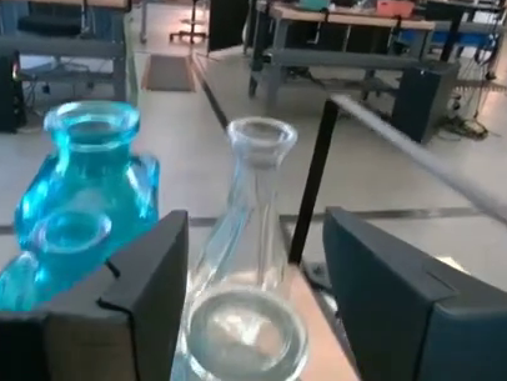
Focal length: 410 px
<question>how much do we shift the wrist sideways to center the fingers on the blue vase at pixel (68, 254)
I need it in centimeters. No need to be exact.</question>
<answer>7cm to the left</answer>
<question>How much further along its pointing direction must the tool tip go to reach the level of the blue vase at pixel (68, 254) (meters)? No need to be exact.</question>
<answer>0.03m</answer>
